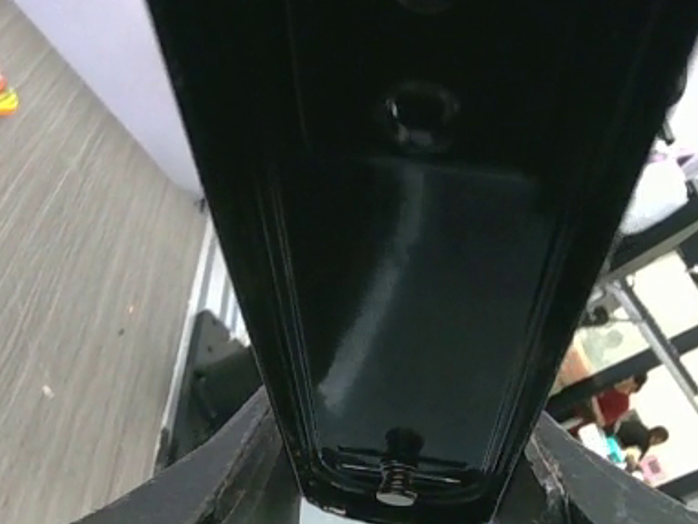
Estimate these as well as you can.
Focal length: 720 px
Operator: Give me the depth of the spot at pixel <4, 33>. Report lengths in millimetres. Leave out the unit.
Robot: 635
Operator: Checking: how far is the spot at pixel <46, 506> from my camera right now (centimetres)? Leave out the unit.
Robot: 41.6
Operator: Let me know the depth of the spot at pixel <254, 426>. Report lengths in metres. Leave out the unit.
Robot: 0.112
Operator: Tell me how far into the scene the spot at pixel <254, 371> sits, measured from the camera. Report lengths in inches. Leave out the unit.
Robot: 23.1
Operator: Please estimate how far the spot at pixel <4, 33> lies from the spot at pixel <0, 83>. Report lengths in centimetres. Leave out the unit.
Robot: 10.5
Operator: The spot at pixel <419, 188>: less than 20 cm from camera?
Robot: yep
